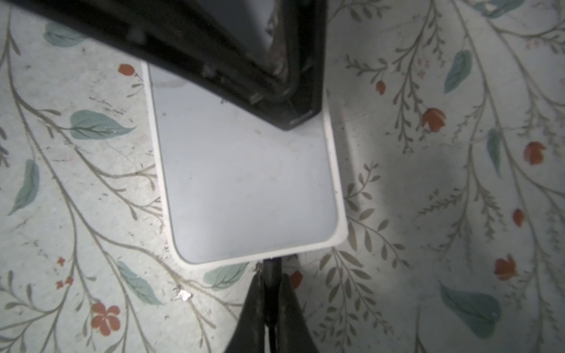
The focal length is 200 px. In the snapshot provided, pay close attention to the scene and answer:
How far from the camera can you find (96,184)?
0.099m

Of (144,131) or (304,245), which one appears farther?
(144,131)

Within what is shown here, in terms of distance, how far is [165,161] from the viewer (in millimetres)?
82

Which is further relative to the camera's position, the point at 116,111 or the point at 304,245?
the point at 116,111

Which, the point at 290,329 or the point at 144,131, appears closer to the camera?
the point at 290,329

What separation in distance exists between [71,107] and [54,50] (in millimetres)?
29

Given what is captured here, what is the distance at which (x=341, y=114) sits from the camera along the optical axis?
100mm

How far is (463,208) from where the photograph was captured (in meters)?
0.099

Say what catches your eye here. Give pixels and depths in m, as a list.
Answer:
- black plug (270,272): 0.082 m
- flat white switch (244,183): 0.081 m

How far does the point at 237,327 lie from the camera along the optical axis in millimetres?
62

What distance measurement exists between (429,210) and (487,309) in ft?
0.175

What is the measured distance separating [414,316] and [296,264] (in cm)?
6.3

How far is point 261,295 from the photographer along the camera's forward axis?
0.250ft

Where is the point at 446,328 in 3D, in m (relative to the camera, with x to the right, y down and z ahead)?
(0.086, 0.072, 0.098)

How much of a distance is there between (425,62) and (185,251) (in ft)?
0.461

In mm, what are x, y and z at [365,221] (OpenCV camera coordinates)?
(47, 23, 99)

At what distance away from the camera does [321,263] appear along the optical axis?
3.86 inches

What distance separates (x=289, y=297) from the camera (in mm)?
79
